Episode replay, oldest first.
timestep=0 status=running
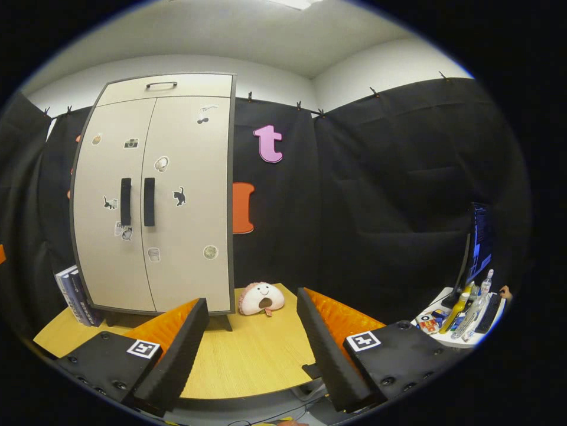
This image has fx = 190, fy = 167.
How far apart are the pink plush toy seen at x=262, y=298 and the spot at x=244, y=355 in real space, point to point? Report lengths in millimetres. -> They're about 329 mm apart.
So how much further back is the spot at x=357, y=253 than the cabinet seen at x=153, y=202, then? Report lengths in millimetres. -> Approximately 619 mm.
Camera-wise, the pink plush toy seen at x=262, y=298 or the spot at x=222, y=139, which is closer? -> The spot at x=222, y=139 is closest.
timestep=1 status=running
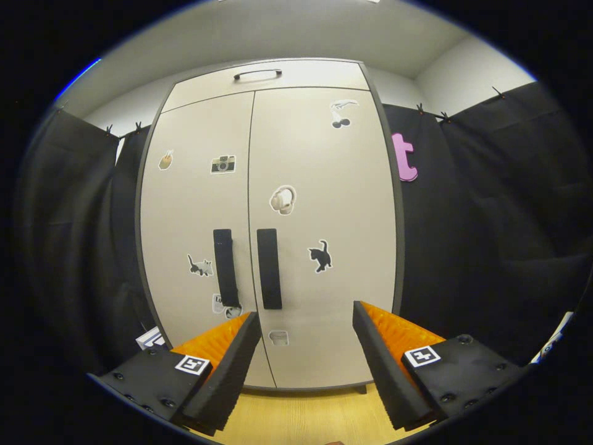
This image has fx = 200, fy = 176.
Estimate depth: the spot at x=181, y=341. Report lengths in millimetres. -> Maybe 331 mm.
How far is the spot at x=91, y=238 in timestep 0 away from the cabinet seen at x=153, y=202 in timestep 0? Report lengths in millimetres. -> I get 267 mm.
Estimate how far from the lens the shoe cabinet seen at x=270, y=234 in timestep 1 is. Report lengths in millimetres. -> It's about 316 mm away.
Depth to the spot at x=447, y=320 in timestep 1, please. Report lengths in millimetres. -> About 751 mm.
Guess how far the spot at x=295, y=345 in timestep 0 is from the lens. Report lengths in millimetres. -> Its depth is about 524 mm.
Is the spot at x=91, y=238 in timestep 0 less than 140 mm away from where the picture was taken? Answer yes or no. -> No.
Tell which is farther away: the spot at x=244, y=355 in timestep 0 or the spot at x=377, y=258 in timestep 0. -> That would be the spot at x=377, y=258 in timestep 0.
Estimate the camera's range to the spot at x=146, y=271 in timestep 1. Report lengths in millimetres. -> The depth is 328 mm.
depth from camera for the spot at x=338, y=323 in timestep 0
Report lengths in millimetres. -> That's 98 mm.
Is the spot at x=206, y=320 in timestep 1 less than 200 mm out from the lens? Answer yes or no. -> No.
